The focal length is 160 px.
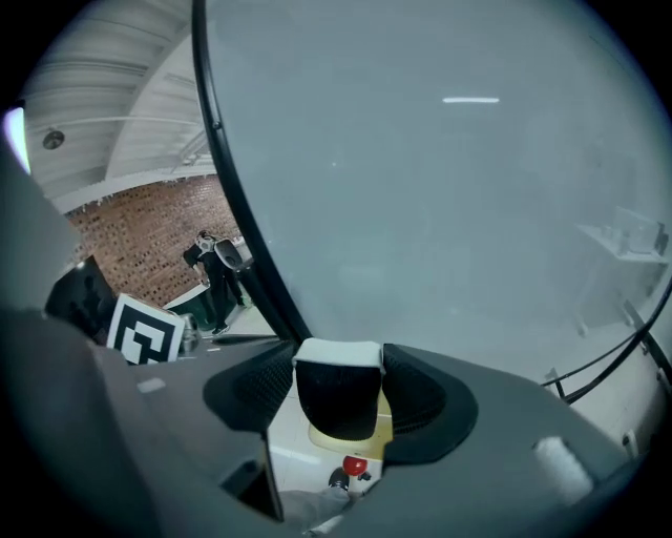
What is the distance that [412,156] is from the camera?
0.253 feet

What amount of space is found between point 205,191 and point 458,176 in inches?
166.97

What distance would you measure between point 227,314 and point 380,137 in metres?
2.756

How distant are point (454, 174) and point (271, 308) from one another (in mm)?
182

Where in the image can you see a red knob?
(356,466)

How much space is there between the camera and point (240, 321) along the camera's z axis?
1977 millimetres

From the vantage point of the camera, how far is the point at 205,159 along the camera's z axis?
244.3 cm

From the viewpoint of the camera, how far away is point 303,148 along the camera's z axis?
89 mm

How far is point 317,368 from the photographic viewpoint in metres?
0.081

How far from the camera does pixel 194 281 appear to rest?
2338mm

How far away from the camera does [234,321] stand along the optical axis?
2.009 metres

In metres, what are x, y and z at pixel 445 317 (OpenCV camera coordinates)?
(0.097, 0.045, 0.123)

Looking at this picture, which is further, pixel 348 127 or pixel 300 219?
pixel 300 219

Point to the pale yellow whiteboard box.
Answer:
(380, 437)

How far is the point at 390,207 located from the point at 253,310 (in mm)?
2473

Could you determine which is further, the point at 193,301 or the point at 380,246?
the point at 193,301

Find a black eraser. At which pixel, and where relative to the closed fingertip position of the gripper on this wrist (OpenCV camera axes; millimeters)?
(338,398), offset (8, 26, -27)

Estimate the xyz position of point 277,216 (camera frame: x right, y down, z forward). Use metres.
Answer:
(-0.046, -0.039, 0.116)

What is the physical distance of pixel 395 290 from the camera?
0.122m

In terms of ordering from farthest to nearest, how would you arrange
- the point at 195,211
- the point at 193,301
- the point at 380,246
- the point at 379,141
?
the point at 195,211 > the point at 193,301 > the point at 380,246 > the point at 379,141
